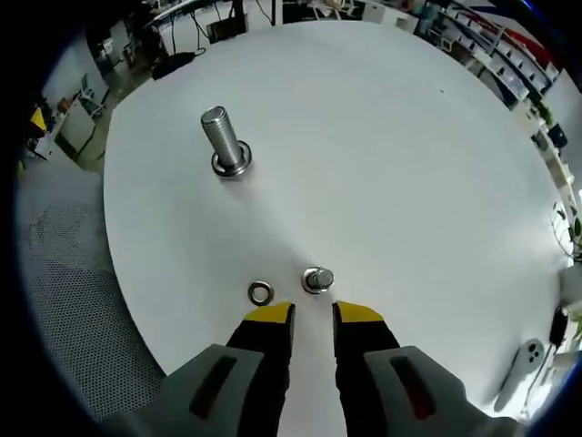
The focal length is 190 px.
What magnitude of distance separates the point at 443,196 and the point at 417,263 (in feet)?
0.273

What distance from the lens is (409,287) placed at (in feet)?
0.441

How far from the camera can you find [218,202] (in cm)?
15.2

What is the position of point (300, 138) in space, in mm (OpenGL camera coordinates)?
(-4, 78, -177)

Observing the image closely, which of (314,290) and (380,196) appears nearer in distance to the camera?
(314,290)

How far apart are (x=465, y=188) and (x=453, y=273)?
0.109 metres

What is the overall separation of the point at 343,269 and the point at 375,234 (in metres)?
0.039

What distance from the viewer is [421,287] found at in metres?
0.134

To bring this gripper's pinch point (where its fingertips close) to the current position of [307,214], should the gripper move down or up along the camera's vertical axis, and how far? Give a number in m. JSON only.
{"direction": "up", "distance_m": 0.059}

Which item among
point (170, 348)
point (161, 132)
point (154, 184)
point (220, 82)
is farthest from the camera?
point (220, 82)

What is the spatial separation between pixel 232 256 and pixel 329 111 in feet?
0.593

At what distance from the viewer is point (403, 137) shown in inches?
7.37

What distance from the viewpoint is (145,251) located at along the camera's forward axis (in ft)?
0.438

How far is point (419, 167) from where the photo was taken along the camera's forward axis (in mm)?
174

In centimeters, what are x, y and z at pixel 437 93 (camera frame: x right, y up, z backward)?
(25.7, 24.3, -24.6)

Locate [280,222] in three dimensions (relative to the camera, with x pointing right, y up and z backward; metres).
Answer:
(-0.019, -0.003, -0.148)

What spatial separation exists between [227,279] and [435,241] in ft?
0.593

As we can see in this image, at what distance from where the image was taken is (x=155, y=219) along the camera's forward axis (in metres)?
0.144

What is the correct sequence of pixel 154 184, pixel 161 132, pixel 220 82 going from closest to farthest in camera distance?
pixel 154 184 < pixel 161 132 < pixel 220 82

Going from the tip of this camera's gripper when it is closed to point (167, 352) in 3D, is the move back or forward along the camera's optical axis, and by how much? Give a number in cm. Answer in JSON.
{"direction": "back", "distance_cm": 2.3}

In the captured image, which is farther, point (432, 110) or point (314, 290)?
point (432, 110)

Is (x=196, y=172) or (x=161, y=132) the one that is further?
(x=161, y=132)

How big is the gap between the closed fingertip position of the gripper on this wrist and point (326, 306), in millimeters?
9

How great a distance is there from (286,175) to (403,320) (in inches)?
6.19

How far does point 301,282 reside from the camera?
0.134 m

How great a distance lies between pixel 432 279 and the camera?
13.7 cm

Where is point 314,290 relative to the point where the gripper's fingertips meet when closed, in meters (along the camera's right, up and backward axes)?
(-0.005, 0.004, -0.002)
